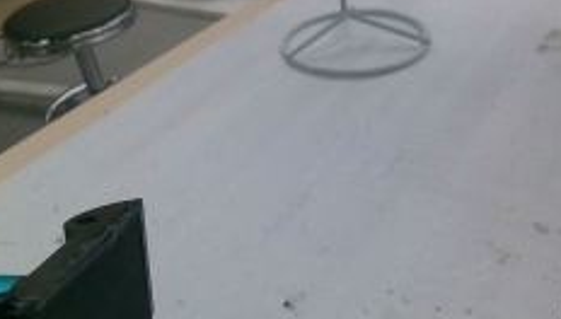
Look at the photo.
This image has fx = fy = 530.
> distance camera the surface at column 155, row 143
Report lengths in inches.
approximately 15.8 inches
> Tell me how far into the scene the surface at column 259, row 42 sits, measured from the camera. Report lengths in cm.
approximately 52.5 centimeters
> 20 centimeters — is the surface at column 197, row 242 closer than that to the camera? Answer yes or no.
no
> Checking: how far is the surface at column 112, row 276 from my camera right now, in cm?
approximately 7.9 centimeters
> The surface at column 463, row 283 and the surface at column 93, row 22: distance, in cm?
approximately 119.8 centimeters
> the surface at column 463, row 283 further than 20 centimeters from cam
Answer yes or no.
yes
